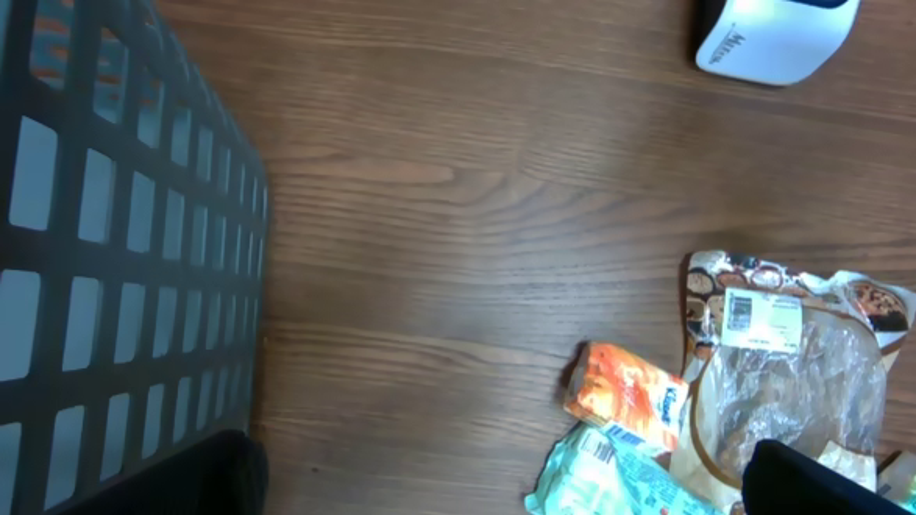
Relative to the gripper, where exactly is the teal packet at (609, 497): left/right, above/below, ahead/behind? Right 72 millimetres, down 204 millimetres, forward 168 millimetres.
